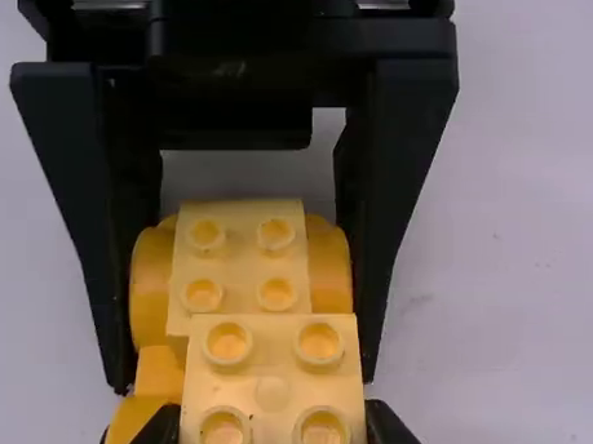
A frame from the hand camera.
Question: am i right that point (423, 32) is further from camera than point (460, 363)
Answer: no

Question: am i right that point (315, 336) is further from camera than point (487, 67)
Answer: no

Question: am i right that point (13, 331) is further from camera than point (438, 67)
Answer: yes

Question: what is distance between point (315, 336) and point (9, 431)
Answer: It comes to 9 cm.

Question: What's the distance from my viewpoint to point (9, 431)?
Answer: Roughly 13 cm from the viewpoint.

Question: How long would a straight line from point (13, 331) to point (423, 32) be?
Answer: It comes to 14 cm.

Question: I want to know how far point (487, 67) is from point (438, 67).
Answer: About 14 cm, straight-line.

